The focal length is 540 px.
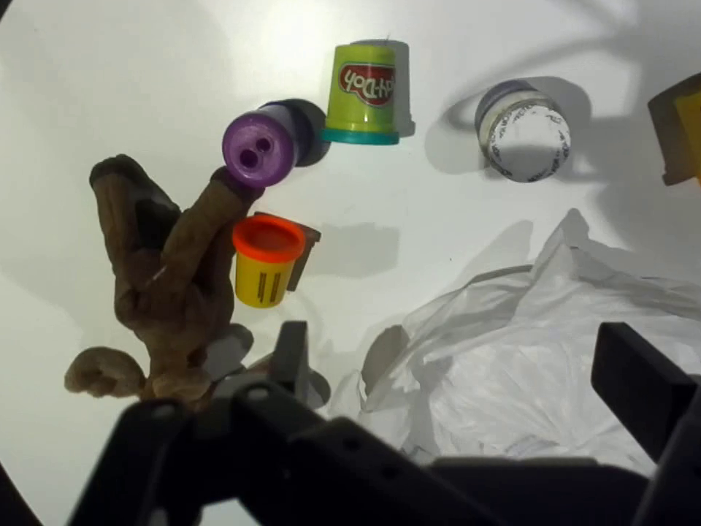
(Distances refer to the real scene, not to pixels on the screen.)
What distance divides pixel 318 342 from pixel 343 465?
1.177 feet

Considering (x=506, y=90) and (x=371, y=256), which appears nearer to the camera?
(x=506, y=90)

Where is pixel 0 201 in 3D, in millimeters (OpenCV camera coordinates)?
(-284, -50, 437)

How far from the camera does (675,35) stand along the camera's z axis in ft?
1.02

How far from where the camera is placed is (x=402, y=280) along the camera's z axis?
40.6 cm

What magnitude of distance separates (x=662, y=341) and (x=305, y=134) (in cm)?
25.7

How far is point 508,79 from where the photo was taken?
1.097 ft

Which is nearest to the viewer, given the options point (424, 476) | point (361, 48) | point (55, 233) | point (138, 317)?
point (424, 476)

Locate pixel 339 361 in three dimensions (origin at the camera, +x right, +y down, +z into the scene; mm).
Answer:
(-9, 83, 448)

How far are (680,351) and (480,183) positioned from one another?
164mm

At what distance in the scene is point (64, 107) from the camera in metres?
0.39

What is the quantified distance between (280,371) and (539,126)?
19.8 centimetres

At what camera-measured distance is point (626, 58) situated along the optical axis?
0.32 metres

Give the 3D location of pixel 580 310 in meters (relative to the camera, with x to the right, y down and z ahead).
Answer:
(0.134, 0.028, 0.311)

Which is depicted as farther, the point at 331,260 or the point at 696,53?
the point at 331,260

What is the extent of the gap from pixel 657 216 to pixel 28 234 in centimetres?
48.0

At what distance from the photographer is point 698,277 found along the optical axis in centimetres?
36.9

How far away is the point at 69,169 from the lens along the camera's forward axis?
41.3 centimetres

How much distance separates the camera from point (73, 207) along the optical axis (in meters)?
0.43

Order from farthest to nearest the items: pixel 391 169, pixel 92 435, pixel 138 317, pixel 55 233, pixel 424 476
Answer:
1. pixel 92 435
2. pixel 55 233
3. pixel 391 169
4. pixel 138 317
5. pixel 424 476

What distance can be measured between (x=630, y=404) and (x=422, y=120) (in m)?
0.25

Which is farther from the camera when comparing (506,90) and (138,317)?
(138,317)

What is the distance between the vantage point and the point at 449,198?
1.222ft
